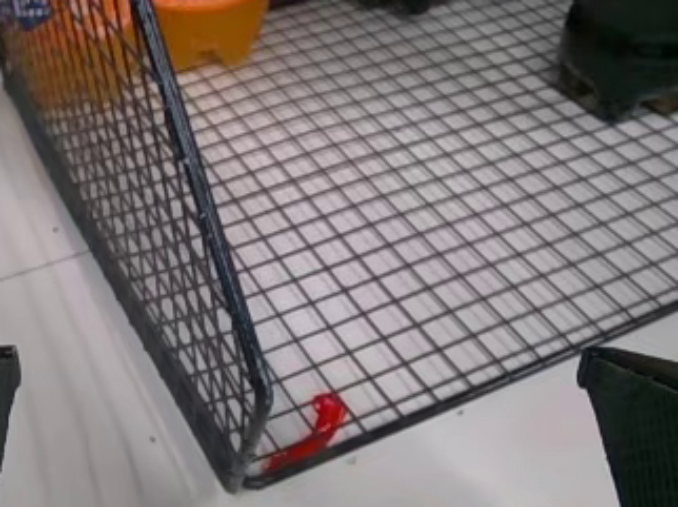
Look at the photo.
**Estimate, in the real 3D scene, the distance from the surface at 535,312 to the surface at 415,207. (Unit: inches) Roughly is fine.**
3 inches

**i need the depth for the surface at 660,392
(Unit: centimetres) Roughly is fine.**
9 centimetres

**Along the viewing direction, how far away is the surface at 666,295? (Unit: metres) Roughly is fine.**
0.31 metres

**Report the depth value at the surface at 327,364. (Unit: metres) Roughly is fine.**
0.28 metres

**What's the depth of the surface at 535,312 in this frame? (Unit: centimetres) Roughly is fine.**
30 centimetres

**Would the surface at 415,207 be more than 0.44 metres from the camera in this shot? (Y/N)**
N

